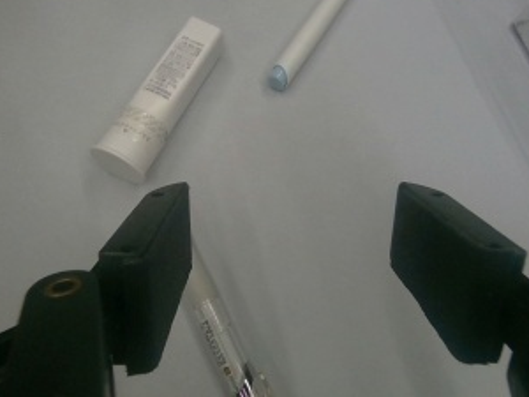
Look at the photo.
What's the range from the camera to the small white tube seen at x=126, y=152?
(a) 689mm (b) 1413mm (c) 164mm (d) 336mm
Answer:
c
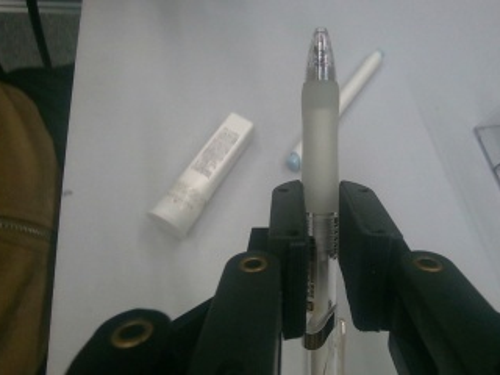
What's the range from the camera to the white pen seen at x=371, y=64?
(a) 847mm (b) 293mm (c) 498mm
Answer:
b
